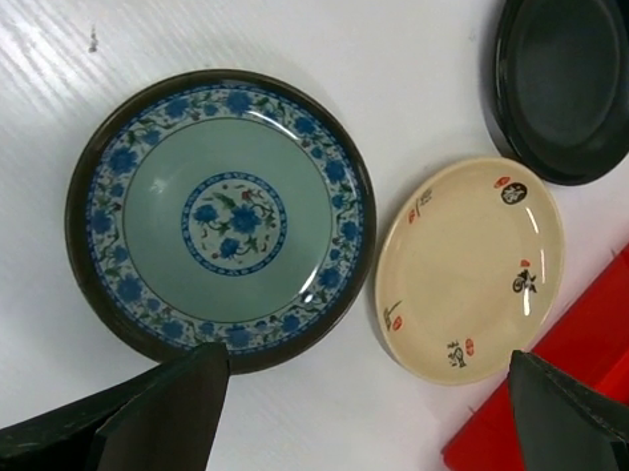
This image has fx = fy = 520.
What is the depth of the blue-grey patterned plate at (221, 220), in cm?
24.9
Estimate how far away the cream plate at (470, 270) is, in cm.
32.9
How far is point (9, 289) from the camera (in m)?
0.231
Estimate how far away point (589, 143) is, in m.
0.359
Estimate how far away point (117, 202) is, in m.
0.236
